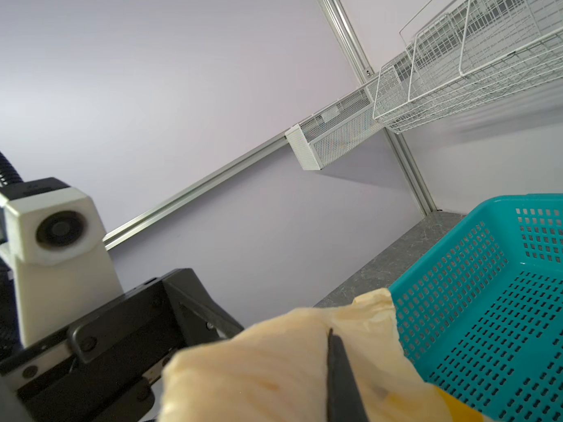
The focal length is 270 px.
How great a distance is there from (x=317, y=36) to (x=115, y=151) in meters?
0.548

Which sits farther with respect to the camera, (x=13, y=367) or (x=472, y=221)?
(x=472, y=221)

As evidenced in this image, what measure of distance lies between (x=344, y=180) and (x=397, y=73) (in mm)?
283

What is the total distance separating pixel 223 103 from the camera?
0.678 m

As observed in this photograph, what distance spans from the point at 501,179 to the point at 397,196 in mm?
285

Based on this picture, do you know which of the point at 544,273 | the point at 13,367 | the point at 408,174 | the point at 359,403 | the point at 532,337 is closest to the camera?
the point at 359,403

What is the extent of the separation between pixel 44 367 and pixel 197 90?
1.987 feet

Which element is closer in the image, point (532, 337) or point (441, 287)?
point (532, 337)

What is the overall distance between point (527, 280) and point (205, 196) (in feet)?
2.143

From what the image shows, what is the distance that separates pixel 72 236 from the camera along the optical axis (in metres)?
0.172

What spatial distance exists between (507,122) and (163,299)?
583 millimetres

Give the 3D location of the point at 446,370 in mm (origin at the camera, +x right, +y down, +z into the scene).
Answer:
(222, 200, 349)

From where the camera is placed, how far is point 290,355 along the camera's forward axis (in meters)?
0.078

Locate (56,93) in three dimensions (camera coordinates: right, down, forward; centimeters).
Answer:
(-45.1, -22.7, 62.8)

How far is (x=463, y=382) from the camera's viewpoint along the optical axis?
321 mm

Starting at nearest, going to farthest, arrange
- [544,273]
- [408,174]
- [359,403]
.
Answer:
1. [359,403]
2. [544,273]
3. [408,174]

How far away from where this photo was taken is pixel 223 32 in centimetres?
66.7

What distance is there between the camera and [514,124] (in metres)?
0.431

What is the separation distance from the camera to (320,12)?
0.699m

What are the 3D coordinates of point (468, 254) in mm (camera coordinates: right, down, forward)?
(299, 66, 402)

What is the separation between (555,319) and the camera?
0.305m

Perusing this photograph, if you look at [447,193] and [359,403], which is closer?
[359,403]

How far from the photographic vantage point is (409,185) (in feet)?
2.528
